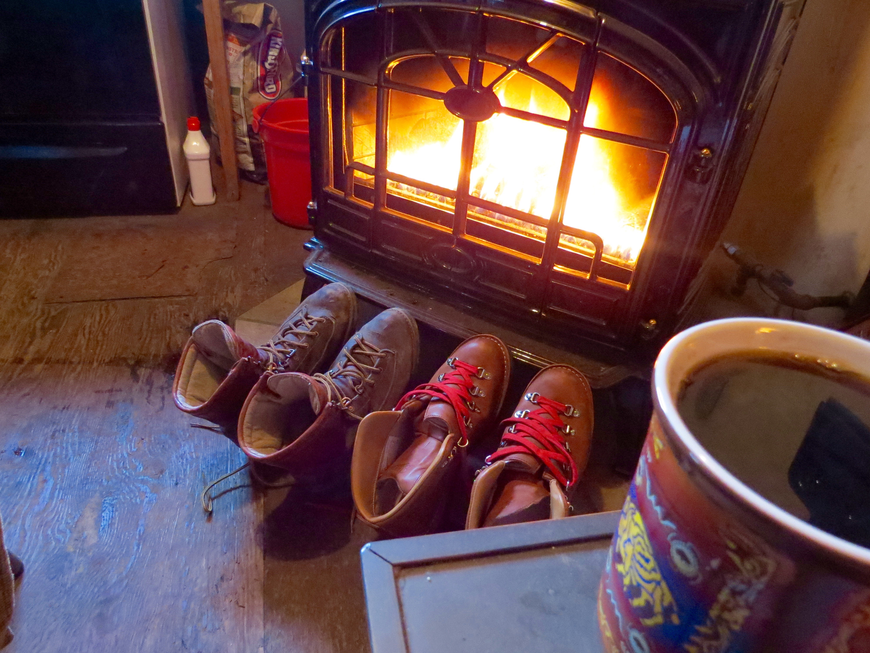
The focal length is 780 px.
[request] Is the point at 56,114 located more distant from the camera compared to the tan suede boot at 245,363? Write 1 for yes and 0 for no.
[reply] 1
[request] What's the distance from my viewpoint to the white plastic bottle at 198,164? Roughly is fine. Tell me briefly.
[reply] Estimated at 6 ft.
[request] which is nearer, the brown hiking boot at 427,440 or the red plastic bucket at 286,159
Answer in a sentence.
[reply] The brown hiking boot is nearer.
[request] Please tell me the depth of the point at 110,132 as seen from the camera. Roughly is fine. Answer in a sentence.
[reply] It's roughly 5 ft from the lens.
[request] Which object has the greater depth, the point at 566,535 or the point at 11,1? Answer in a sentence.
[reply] The point at 11,1 is further away.
